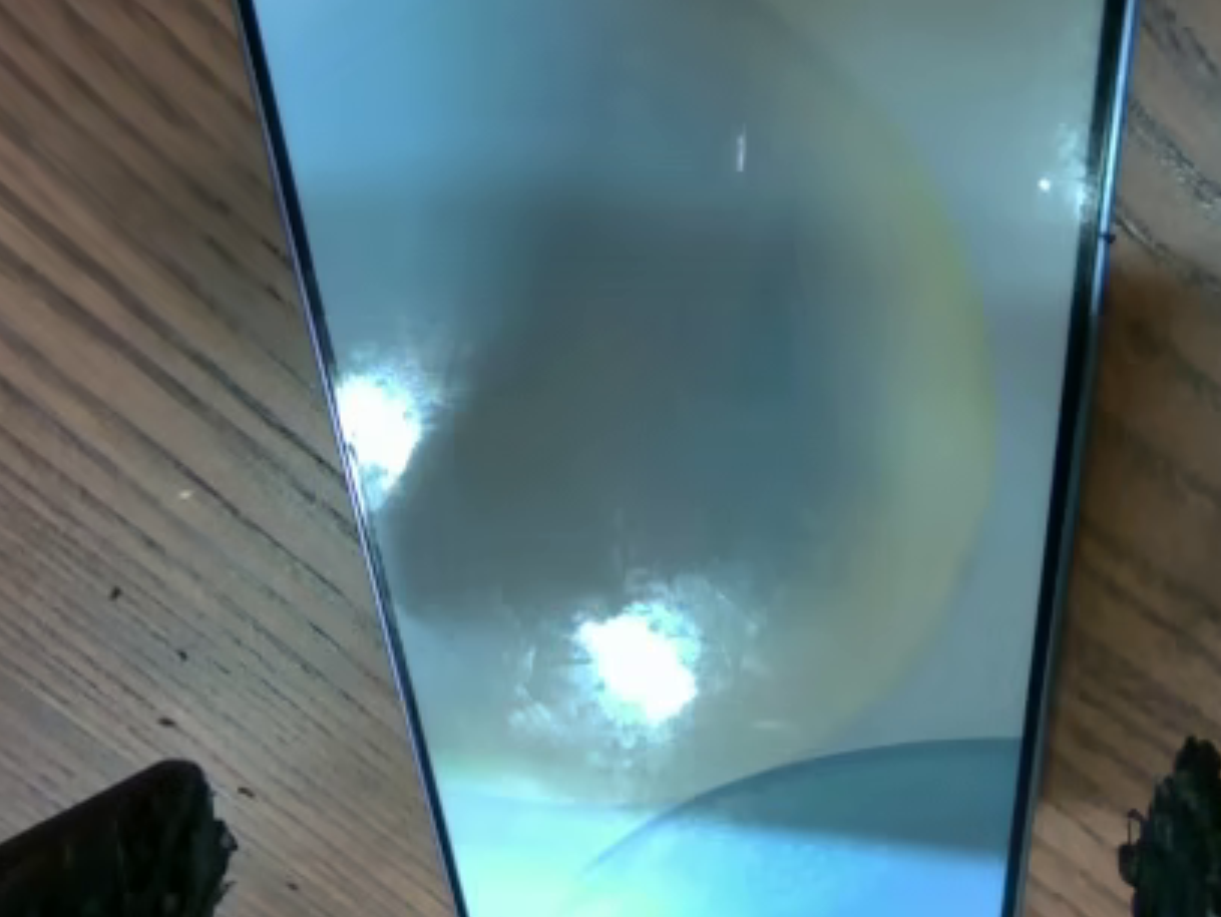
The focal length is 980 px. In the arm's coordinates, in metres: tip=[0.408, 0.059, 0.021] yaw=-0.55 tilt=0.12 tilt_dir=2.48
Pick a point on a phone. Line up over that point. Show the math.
Phone: at (690, 166)
Spot straight below the gripper: (708, 702)
Error right in the image ≈ -0.003 m
Error up in the image ≈ 0.059 m
Image right, in the arm's axes = (cos(yaw), sin(yaw)) = (cos(-0.55), sin(-0.55)) = (0.853, -0.523)
Image up, in the arm's axes = (-sin(yaw), cos(yaw)) = (0.523, 0.853)
Move = error right * image right + error up * image up = -0.003 * (0.853, -0.523) + 0.059 * (0.523, 0.853) = (0.028, 0.052) m
Goal = tip + move = (0.408, 0.059) + (0.028, 0.052) = (0.436, 0.111) m
Distance to move = sqrt(0.028^2 + 0.052^2) = 0.059 m
Already lined up (within 0.02 m)? 0.059 >= 0.02, so no
